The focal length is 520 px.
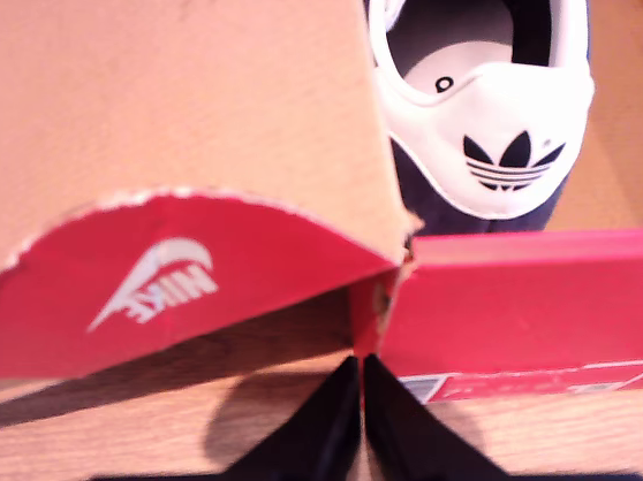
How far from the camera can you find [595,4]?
0.293m

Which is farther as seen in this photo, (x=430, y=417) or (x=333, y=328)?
(x=333, y=328)

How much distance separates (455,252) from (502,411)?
0.125 metres

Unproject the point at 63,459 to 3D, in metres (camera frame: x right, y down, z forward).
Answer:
(-0.085, 0.073, 0.175)

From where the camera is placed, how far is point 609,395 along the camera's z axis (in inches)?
7.49

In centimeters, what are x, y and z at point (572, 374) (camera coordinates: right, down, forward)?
(8.1, 4.3, 16.3)

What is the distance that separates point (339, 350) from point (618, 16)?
24.7cm

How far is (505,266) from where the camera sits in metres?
0.088

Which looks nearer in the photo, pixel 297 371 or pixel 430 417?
pixel 430 417

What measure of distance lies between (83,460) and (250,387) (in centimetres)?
5.8

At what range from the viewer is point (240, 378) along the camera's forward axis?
0.190 meters

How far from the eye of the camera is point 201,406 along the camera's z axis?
18.5 centimetres

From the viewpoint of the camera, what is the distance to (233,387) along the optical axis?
0.617ft

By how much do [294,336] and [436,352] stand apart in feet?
0.261

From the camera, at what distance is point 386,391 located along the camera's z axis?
0.106 meters

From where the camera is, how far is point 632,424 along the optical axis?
0.186 meters

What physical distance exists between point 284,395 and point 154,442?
4.6 cm

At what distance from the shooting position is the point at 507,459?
17.8 centimetres

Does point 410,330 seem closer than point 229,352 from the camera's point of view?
Yes

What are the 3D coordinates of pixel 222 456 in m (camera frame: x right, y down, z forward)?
(-0.033, 0.073, 0.176)

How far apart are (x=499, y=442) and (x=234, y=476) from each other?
5.90 inches
